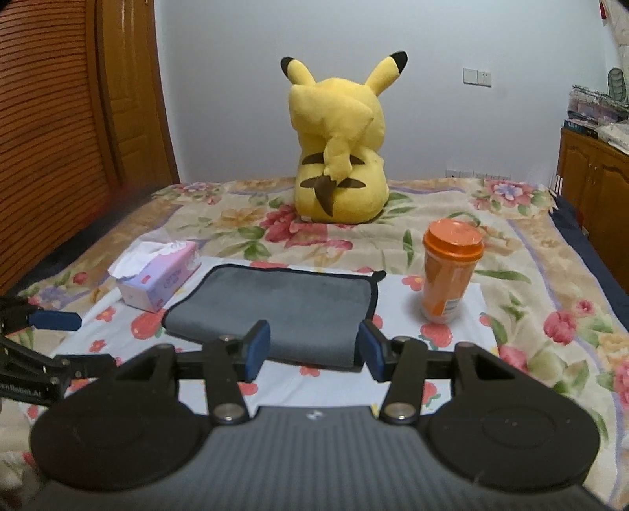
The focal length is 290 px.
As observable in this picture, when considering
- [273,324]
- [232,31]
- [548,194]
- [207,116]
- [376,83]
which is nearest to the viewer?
[273,324]

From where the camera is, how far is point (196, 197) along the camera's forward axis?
0.941 m

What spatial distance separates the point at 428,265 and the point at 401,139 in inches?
54.46

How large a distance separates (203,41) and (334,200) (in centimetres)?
162.2

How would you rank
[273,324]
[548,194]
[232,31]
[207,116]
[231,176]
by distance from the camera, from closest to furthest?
[273,324] → [548,194] → [232,31] → [207,116] → [231,176]

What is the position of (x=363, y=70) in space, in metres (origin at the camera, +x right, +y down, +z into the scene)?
(0.257, -1.029, 1.346)

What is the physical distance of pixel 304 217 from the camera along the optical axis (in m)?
0.735

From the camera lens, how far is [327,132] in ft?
1.956

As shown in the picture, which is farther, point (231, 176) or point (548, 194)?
point (231, 176)

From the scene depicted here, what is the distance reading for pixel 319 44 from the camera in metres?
1.305

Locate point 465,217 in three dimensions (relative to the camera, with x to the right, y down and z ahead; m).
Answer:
(0.396, -0.109, 0.702)

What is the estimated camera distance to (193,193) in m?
0.971

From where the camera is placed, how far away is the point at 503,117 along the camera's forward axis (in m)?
1.272

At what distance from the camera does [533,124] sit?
3.999ft

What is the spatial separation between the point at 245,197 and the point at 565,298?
0.938 meters

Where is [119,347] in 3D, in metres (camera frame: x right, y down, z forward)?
(-0.316, 0.143, 0.371)

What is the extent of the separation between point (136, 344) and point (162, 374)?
0.405m

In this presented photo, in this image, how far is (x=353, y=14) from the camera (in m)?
1.165

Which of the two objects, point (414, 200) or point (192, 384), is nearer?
point (192, 384)

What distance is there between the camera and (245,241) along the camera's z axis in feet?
2.253

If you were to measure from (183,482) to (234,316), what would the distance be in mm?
390

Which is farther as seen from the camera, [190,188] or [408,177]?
[408,177]

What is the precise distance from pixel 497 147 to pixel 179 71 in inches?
81.71
